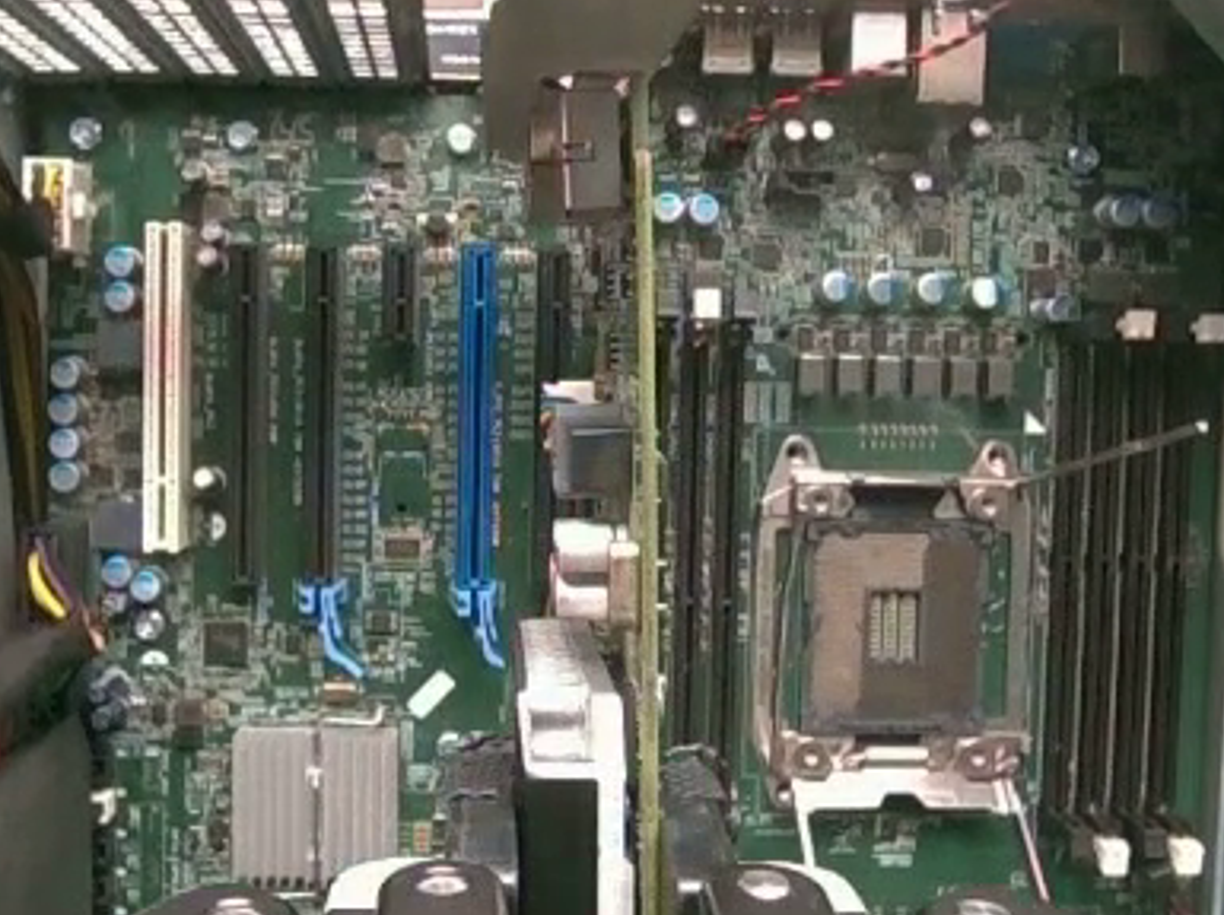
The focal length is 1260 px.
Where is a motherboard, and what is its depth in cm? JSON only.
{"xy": [341, 386], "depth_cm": 33.7}
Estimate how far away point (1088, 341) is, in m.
0.34
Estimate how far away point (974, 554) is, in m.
0.34
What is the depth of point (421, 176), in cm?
33.7
